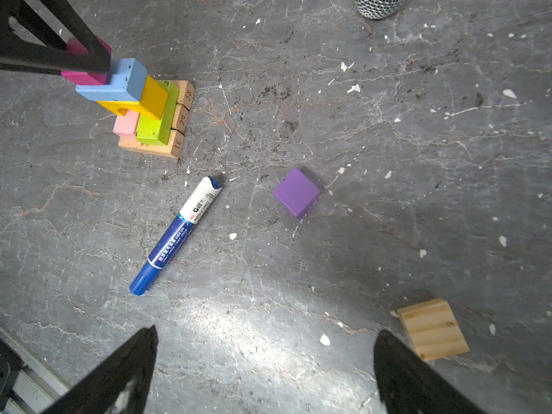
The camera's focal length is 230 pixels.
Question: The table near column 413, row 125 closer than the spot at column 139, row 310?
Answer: Yes.

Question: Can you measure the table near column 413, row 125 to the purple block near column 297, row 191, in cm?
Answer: 10.9 cm.

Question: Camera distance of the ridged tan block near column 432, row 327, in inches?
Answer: 6.2 in.

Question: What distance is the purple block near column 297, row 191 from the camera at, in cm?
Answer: 19.5 cm.

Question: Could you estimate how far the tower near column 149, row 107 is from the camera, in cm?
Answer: 20.9 cm.

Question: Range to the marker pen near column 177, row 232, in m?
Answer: 0.212 m.

